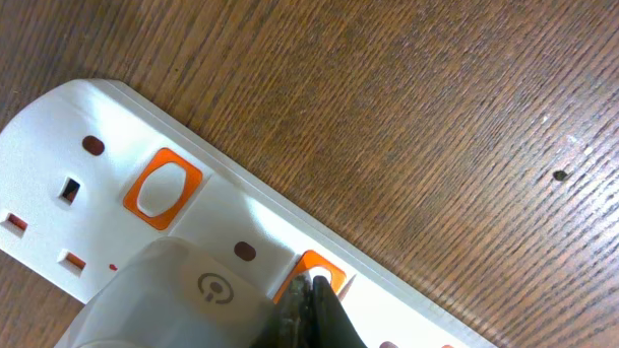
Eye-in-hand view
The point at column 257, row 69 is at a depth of 114 mm.
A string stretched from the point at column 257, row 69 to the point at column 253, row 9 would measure 19 mm.
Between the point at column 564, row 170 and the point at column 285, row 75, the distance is 100 mm.
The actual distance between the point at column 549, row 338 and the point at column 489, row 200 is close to 61 mm.
